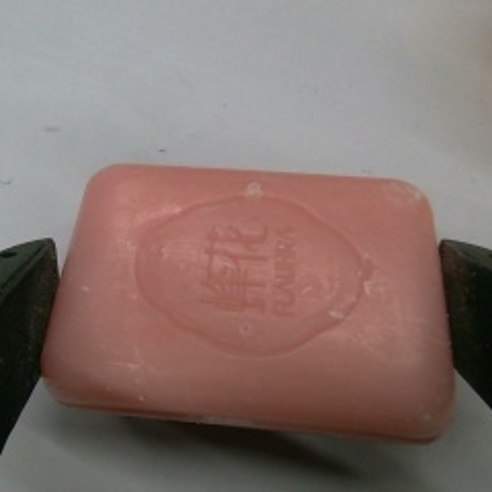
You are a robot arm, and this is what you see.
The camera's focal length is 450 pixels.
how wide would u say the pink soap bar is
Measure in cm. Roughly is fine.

7

